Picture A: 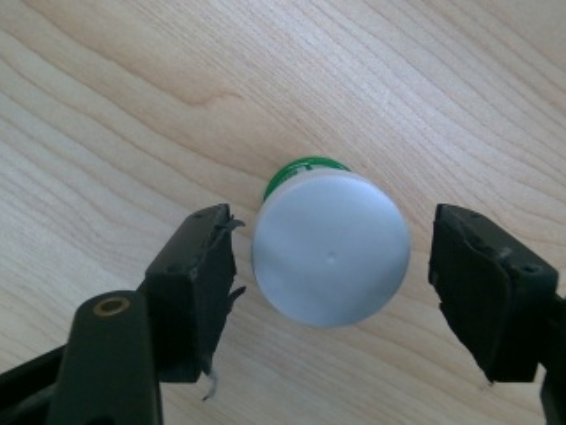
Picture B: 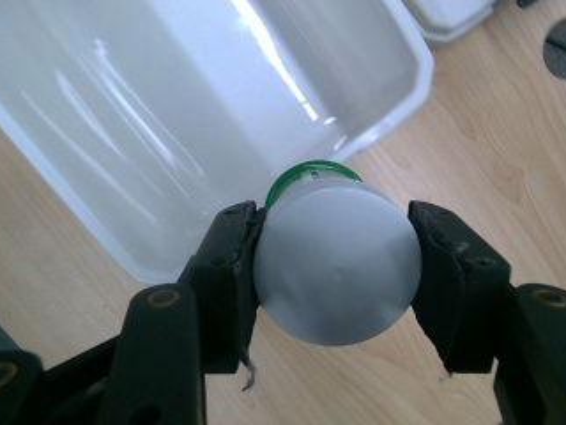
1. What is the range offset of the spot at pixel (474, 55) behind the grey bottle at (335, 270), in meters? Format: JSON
{"answer_m": 0.208}
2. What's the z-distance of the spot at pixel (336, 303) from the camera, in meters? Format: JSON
{"answer_m": 0.088}
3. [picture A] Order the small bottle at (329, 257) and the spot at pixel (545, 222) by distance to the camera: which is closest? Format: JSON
{"answer": "small bottle at (329, 257)"}
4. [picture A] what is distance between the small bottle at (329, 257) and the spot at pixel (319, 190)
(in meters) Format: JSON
{"answer_m": 0.018}
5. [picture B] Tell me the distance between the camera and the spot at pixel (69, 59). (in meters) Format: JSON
{"answer_m": 0.291}
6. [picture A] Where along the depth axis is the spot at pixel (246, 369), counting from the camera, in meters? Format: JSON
{"answer_m": 0.163}
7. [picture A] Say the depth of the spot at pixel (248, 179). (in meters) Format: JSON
{"answer_m": 0.144}
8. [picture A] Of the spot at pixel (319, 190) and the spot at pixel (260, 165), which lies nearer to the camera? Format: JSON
{"answer": "spot at pixel (319, 190)"}
